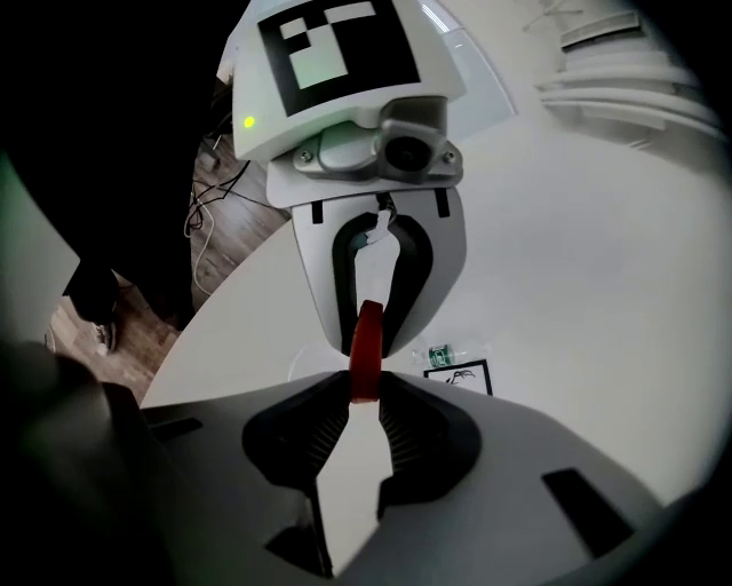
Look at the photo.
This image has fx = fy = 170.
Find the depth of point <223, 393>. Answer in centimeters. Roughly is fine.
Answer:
The camera is 13 cm from point <223, 393>.
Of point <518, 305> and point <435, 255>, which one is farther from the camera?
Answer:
Point <518, 305>, I'd say.
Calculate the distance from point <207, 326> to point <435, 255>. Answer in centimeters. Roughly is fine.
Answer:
Just about 23 cm.
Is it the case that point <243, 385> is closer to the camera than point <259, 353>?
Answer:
yes
